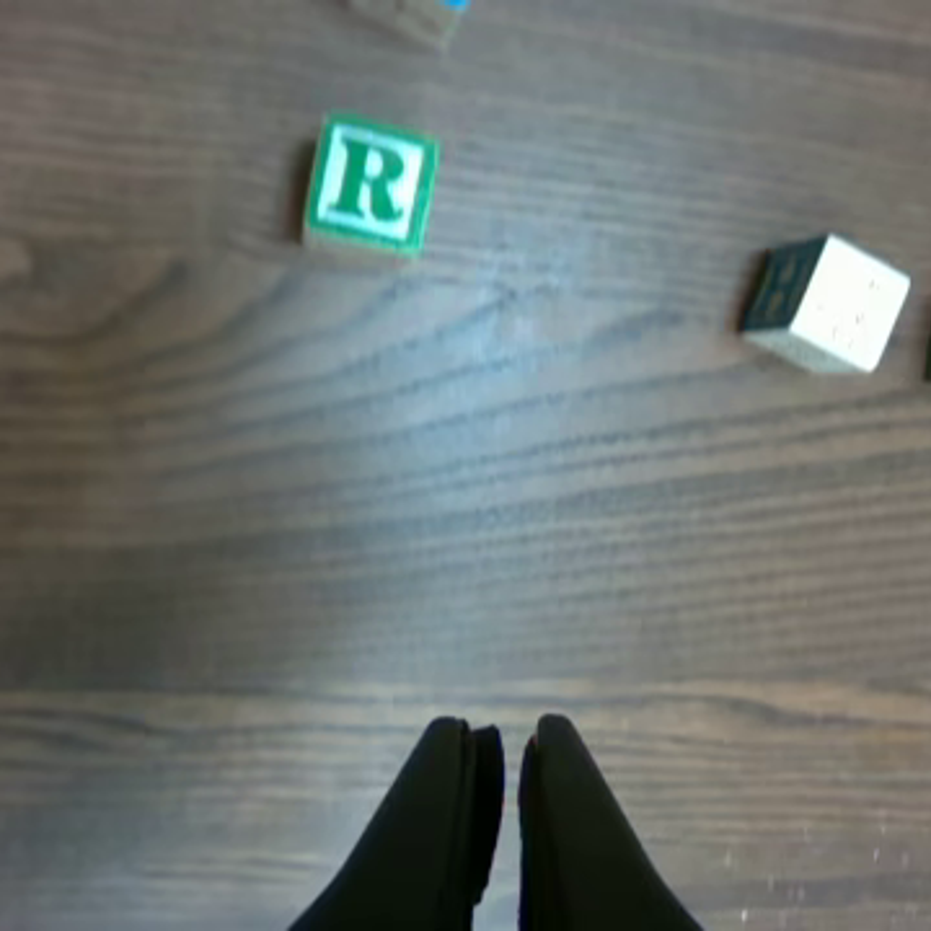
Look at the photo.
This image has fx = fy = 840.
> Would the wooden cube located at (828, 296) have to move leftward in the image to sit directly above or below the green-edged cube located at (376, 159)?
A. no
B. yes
B.
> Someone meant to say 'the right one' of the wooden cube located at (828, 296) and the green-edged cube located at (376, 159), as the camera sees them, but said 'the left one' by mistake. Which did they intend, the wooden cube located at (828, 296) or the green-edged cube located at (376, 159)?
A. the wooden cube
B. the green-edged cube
A.
